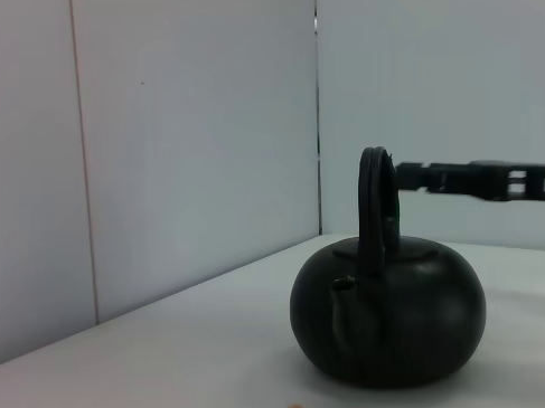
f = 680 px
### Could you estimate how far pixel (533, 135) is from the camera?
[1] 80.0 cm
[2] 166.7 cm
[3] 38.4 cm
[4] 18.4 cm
1

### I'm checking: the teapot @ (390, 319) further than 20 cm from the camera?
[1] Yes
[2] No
1

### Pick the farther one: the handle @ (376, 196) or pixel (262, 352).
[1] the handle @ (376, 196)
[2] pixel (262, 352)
2

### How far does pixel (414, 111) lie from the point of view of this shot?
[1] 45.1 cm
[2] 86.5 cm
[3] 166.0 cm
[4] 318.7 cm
2

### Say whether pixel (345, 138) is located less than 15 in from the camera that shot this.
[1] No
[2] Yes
1

